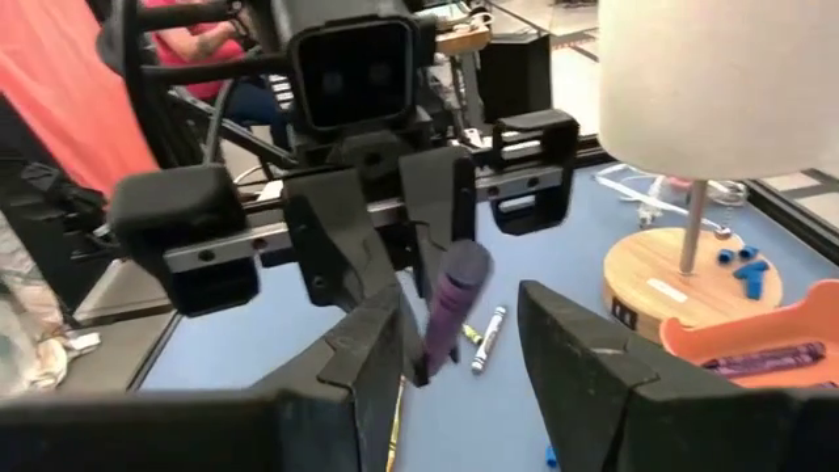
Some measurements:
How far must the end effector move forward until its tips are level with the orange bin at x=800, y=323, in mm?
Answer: ~191 mm
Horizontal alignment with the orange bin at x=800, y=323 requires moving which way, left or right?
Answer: Right
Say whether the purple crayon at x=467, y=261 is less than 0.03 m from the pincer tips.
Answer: Yep
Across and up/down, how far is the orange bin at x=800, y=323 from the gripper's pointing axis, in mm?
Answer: 289 mm to the right, then 126 mm down
